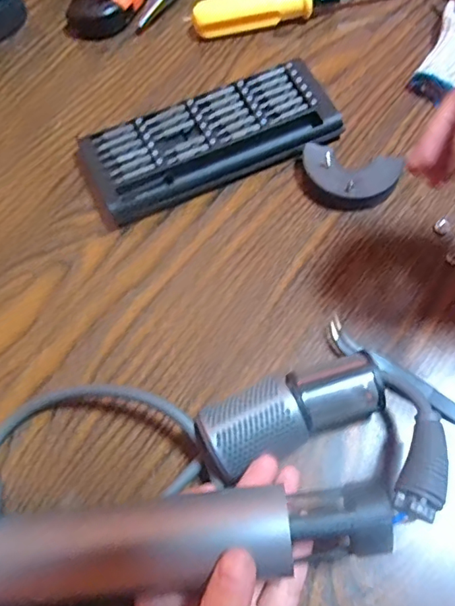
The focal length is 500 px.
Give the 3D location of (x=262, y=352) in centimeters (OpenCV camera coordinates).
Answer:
(2.1, 2.9, 28.1)

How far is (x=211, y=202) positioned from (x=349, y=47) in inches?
6.36

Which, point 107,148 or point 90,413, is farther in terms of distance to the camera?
point 107,148

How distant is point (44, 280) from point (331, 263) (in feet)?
0.552

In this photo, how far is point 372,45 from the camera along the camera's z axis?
0.375 metres

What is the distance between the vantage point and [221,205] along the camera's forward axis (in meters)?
0.324

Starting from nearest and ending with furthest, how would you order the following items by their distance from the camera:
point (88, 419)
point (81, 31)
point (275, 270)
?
point (88, 419), point (275, 270), point (81, 31)

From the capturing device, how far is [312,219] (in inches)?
12.47

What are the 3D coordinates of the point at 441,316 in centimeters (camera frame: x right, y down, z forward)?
(12.6, 0.8, 28.3)

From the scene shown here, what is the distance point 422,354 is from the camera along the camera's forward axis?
273mm

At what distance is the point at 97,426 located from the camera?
0.889 ft

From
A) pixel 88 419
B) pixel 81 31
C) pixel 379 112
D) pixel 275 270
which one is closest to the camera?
pixel 88 419

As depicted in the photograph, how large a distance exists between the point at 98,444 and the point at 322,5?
34.0 centimetres

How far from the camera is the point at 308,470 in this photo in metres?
0.248

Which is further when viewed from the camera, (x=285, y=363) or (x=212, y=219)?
(x=212, y=219)

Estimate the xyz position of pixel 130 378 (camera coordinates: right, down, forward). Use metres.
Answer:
(-0.052, 0.043, 0.279)

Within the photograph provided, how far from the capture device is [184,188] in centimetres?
32.6

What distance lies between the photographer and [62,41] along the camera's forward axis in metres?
0.395

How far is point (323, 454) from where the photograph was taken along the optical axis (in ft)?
0.829

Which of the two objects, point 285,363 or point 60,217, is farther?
point 60,217

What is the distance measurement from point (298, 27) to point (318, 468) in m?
0.312

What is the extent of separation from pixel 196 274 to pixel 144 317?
0.040m
